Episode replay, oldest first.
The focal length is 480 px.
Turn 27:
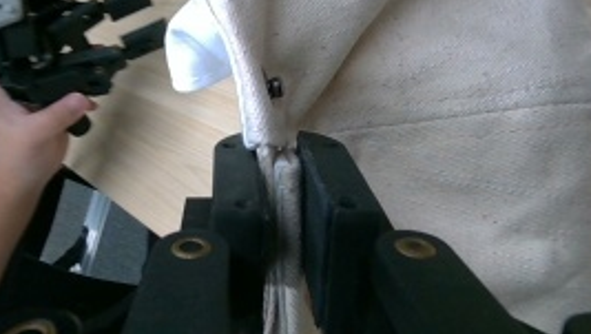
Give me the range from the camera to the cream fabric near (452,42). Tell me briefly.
Maybe 168 millimeters.
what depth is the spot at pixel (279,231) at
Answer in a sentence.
Its depth is about 96 millimeters.
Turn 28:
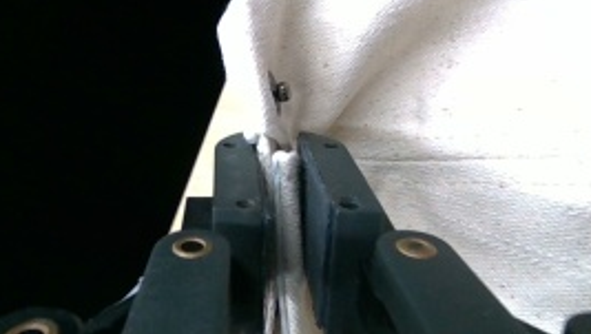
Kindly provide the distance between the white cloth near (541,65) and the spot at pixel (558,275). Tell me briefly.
Roughly 66 millimeters.
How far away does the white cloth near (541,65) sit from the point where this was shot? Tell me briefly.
Roughly 162 millimeters.
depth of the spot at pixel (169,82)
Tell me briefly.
Estimated at 1157 millimeters.
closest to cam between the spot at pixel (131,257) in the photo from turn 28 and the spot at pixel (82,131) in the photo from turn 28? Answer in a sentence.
The closer one is the spot at pixel (82,131) in the photo from turn 28.
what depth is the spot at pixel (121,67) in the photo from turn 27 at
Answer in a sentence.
It's about 357 millimeters away.
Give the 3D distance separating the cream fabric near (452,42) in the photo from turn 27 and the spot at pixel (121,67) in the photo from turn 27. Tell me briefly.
Best guess: 269 millimeters.
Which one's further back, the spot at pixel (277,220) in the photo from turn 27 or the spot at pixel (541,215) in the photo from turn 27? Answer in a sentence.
The spot at pixel (541,215) in the photo from turn 27 is more distant.
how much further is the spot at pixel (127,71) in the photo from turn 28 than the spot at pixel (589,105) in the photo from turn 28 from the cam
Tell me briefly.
Just about 923 millimeters.
